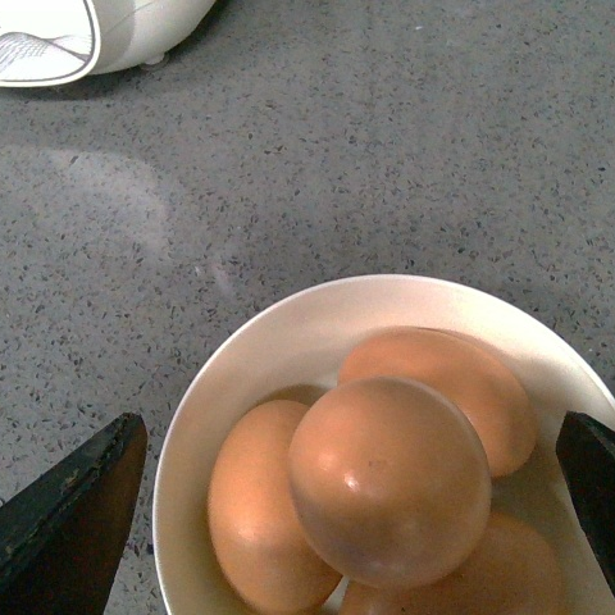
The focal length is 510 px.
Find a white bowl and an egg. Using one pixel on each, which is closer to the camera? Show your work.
White bowl: pixel (288, 352), depth ≈ 15.4 cm
Egg: pixel (391, 486), depth ≈ 8.7 cm
Comparison: 8.7 < 15.4
Closer to the camera: egg
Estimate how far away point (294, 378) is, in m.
0.156
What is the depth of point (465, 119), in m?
0.237
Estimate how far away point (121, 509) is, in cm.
9.1
